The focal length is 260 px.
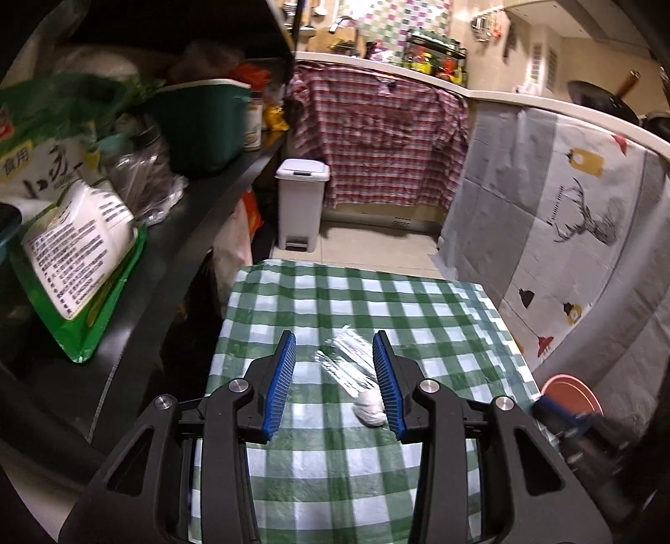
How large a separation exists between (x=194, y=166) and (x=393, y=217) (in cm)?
110.8

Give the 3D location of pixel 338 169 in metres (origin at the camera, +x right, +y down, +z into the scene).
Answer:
(0.012, -0.446, 1.052)

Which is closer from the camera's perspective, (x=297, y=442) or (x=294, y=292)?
(x=297, y=442)

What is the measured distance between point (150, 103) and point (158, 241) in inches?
9.99

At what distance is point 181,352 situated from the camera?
432mm

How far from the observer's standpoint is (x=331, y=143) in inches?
38.88

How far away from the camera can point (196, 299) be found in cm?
51.2

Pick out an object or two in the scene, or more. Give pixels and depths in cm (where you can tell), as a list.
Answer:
- green tub (205, 121): 30.3 cm
- white pedal bin (302, 201): 93.1 cm
- dark pan (603, 98)
- counter (418, 77): 83.8 cm
- plaid cloth (377, 138): 99.6 cm

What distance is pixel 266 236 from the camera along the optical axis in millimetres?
962

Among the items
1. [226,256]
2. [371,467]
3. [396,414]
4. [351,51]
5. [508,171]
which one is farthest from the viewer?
[351,51]

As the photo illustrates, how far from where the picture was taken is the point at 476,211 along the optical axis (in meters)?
0.920

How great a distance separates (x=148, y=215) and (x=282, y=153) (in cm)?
91.5

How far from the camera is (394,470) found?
8.04 inches

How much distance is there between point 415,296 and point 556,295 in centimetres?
47.5

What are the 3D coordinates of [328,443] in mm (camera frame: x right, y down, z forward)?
(-7, 177, 225)

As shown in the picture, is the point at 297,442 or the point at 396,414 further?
the point at 297,442

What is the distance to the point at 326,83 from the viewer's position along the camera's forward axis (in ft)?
2.769

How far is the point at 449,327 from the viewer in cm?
38.7
